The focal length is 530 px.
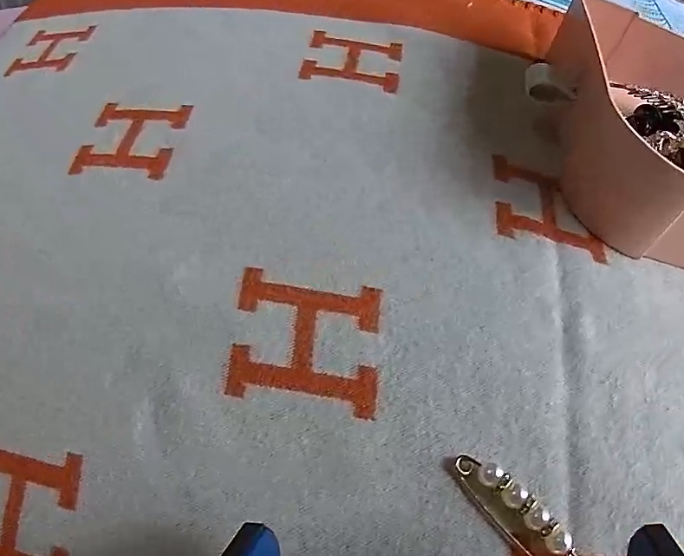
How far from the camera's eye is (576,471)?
14.2 centimetres

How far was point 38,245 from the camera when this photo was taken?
0.587 ft

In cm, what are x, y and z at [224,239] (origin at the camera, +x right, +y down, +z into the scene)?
(-4.1, -1.4, 18.1)

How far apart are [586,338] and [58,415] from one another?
17.5cm

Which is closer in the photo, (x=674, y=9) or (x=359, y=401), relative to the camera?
(x=359, y=401)

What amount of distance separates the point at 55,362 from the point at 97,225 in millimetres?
53

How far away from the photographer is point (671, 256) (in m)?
0.18

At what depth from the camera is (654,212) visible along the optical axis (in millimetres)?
169

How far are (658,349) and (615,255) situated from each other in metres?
0.04

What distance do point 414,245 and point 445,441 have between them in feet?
0.23

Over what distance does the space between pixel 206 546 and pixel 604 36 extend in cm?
28.3

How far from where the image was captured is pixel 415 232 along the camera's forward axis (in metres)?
0.19

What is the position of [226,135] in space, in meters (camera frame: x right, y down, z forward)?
(-0.048, -0.058, 0.209)

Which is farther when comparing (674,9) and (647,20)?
(674,9)

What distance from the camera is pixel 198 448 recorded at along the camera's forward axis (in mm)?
143

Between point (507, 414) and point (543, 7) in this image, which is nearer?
point (507, 414)

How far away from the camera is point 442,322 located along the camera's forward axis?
0.17 meters

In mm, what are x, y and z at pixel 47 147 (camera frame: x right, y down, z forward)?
(-131, -63, 206)

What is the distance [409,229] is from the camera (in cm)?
18.7

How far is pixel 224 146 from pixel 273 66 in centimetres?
5.7

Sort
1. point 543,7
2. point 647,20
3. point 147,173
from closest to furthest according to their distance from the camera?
point 147,173, point 647,20, point 543,7

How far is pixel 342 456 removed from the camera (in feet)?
0.47

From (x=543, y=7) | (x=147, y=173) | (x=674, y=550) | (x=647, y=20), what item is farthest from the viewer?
(x=543, y=7)
